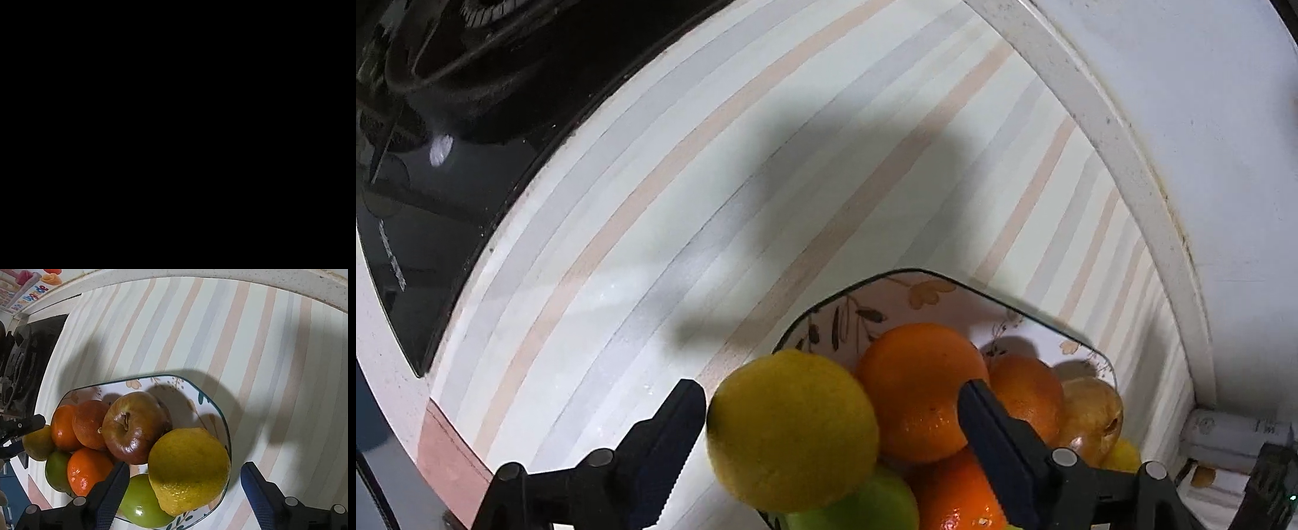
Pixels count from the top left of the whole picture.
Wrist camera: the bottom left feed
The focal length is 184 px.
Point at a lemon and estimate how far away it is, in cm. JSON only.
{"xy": [189, 469], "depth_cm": 10.7}
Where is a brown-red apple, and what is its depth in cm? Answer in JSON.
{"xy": [134, 427], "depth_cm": 13.6}
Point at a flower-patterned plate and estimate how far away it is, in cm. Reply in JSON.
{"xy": [203, 404], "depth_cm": 15.6}
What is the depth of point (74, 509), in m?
0.064
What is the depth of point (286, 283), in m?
0.147
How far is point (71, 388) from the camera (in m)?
0.263
